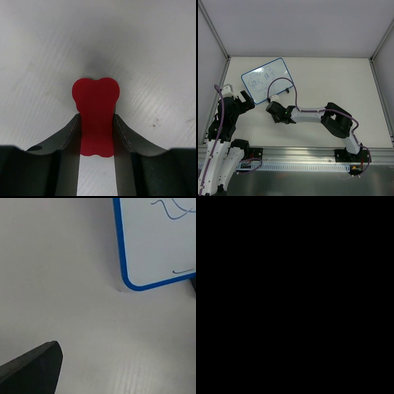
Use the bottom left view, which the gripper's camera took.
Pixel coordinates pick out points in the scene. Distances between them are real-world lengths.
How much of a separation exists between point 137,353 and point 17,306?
12.9 cm

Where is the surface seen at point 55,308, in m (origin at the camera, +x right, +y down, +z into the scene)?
(-0.042, 0.013, 0.348)

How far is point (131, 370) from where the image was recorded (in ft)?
1.115

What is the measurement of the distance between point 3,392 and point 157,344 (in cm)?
26.4

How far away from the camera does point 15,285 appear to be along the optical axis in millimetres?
350

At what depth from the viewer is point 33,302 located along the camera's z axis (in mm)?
348

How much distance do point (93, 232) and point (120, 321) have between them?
10.2 cm

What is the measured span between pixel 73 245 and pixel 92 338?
0.101 m

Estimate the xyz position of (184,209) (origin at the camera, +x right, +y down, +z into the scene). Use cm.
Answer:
(8.3, -8.3, 31.2)

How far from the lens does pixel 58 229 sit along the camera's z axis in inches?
14.51

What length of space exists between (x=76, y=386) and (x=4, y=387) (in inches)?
9.37

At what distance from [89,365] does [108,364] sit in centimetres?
2.0

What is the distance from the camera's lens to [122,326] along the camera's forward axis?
0.350 meters

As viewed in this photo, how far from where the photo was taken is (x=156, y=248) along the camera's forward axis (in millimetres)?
323

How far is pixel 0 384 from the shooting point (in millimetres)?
100

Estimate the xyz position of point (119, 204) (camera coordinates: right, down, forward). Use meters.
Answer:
(0.019, -0.080, 0.293)

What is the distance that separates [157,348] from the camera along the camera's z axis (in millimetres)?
348

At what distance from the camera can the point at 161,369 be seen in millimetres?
343
